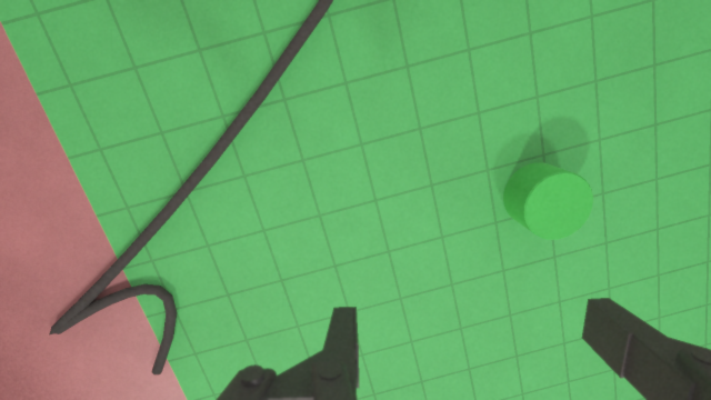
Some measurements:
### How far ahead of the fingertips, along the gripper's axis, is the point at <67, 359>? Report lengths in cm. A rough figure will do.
Close to 10 cm.

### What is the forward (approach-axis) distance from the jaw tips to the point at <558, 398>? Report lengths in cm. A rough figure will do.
Looks like 12 cm.

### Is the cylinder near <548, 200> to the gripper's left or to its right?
Right, judging by the image.

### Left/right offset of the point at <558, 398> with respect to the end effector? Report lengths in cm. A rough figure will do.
My estimate is 11 cm to the right.

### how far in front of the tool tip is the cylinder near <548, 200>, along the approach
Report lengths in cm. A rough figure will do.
Around 9 cm to go.

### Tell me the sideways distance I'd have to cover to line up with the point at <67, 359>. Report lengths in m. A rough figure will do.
0.20 m to the left.

